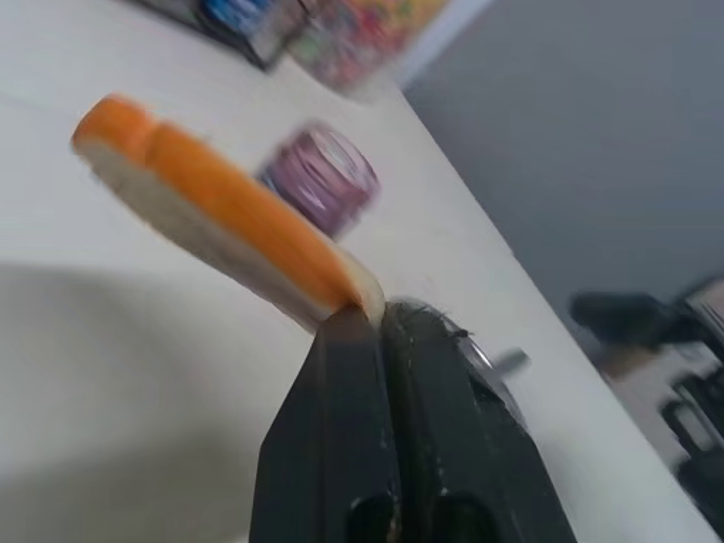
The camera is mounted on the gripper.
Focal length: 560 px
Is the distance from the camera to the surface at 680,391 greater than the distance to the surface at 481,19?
No.
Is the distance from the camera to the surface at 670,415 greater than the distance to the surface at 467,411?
Yes.
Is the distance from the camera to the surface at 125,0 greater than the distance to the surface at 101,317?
Yes.
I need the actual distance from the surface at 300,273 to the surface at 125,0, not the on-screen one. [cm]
41.7 cm.
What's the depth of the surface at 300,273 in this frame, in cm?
9.2 cm.
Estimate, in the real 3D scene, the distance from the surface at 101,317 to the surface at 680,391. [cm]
29.7 cm.
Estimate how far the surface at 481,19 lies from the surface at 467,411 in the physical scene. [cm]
97.2 cm.
